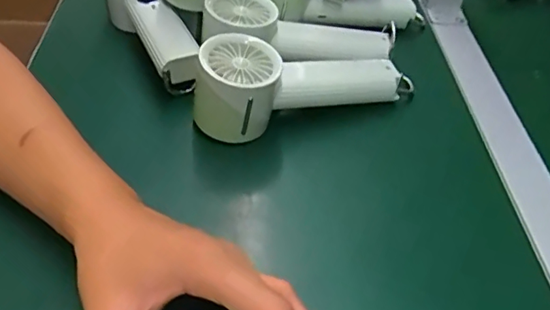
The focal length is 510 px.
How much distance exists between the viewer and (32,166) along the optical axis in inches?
12.55

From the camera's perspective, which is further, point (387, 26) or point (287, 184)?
point (387, 26)

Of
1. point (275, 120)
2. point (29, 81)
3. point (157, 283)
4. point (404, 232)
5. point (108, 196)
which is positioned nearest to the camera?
point (157, 283)

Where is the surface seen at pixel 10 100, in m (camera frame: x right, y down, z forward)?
(-0.181, -0.037, 0.348)

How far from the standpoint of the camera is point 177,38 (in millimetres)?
442

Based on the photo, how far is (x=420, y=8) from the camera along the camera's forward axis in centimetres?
58.7

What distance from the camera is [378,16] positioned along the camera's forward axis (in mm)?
523

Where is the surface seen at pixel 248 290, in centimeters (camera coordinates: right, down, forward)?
(-1.2, 6.3, 23.7)

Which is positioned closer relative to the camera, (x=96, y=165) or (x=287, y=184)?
(x=96, y=165)

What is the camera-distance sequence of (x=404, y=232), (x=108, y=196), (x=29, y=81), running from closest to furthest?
(x=108, y=196) < (x=29, y=81) < (x=404, y=232)

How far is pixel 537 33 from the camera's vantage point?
0.54 meters

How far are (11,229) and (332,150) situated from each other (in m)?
0.25

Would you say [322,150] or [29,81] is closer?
[29,81]

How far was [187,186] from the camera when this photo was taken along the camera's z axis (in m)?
0.45

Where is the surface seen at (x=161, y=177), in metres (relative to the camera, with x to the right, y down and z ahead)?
(-0.105, 0.021, 0.467)

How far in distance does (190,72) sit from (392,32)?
0.654 ft

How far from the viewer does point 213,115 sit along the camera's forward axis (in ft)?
1.29

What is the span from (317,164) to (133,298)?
22.3cm

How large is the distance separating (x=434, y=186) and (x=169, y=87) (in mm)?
250

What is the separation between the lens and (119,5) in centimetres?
49.4

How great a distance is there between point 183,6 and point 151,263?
280mm

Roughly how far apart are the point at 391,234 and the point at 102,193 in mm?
268

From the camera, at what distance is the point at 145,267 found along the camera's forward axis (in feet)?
0.82
